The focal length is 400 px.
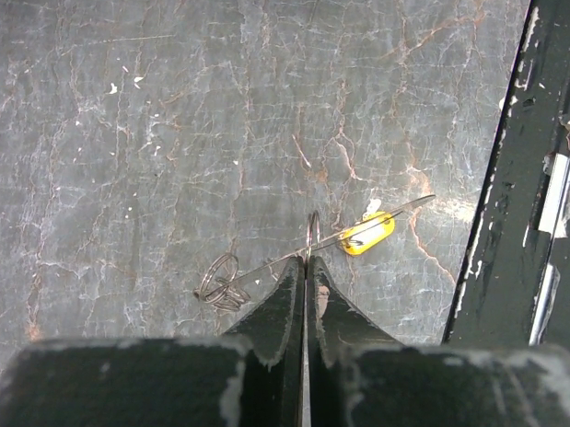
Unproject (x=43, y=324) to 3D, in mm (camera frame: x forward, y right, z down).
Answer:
(357, -209, 96)

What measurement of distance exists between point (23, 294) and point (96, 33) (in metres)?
0.253

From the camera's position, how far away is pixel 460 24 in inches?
13.97

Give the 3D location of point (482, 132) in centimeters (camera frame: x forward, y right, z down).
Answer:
(33.7, 17.3, -7.1)

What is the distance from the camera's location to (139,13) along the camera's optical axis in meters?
0.396

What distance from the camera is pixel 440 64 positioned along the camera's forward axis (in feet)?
1.151

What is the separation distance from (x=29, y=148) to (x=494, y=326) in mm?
441

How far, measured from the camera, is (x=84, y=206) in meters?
0.370

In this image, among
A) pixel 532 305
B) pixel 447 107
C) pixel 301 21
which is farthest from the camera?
pixel 301 21

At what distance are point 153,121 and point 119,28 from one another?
105mm

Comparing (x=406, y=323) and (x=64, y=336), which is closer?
(x=406, y=323)

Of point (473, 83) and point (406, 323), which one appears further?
point (473, 83)

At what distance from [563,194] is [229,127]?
29.4 cm

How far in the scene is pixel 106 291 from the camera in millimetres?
355

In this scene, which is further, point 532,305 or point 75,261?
point 75,261

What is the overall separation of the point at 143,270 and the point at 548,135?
1.216 ft

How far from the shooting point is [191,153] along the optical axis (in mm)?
366

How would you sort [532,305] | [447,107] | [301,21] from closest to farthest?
[532,305]
[447,107]
[301,21]

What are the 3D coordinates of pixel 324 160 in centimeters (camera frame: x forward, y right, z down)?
(35.0, 3.5, -4.7)

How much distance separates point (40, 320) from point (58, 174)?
0.430ft

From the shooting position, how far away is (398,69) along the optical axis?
13.98 inches

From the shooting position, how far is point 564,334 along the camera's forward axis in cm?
29.9

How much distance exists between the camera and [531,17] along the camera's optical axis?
0.348 meters
